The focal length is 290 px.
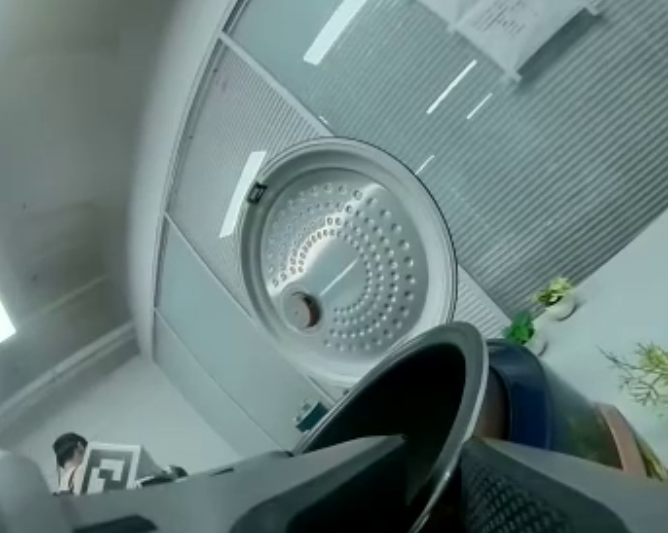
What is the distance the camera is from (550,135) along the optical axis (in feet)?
2.132

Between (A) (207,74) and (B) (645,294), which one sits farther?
(A) (207,74)

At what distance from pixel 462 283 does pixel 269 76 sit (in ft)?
3.613

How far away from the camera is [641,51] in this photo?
16.45 inches

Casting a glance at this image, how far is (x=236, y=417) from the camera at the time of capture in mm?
2506

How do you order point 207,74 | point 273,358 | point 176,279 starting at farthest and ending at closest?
point 176,279 > point 273,358 > point 207,74

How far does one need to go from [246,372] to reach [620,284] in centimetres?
214.2

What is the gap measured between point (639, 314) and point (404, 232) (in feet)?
1.249

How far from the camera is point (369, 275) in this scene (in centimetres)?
29.9

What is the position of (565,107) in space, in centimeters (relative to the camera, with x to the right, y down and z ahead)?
(60.2, -47.2, 60.1)

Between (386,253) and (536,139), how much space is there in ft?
2.423

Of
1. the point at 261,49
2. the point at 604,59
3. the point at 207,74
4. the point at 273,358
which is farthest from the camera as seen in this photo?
the point at 273,358

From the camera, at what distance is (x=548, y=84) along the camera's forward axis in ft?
2.001

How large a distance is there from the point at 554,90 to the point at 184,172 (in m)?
1.789

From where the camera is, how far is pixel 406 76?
84.1 cm

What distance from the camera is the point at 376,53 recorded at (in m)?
0.869

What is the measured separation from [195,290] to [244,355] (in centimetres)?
53.4

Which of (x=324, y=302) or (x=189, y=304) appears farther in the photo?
(x=189, y=304)

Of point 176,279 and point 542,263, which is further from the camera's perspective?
point 176,279

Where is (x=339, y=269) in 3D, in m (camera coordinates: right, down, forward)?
(0.006, 0.003, 0.317)

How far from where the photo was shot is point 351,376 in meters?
0.329

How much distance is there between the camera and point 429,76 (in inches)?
31.53

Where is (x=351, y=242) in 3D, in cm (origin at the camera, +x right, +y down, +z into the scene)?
(1.7, -2.5, 30.3)
